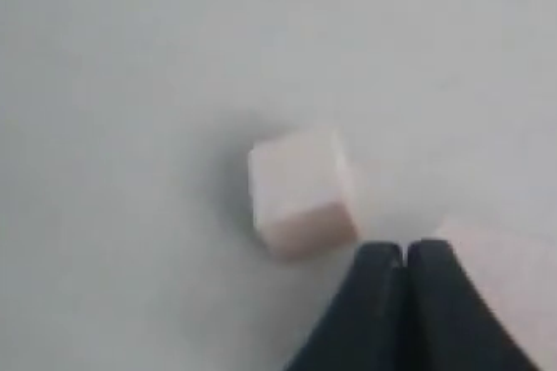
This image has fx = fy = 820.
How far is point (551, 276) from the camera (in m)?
0.27
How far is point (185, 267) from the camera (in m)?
0.40
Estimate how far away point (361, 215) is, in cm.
39.0
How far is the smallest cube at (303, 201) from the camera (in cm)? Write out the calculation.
Real size ~ 5.7 cm
Edge pixels: (288, 133), (316, 254)
Size in the image = sqrt((316 - 288)**2 + (254 - 133)**2) = 124 px
Depth = focal length * real size / size in the image = 820 * 5.7 / 124 = 37.7 cm
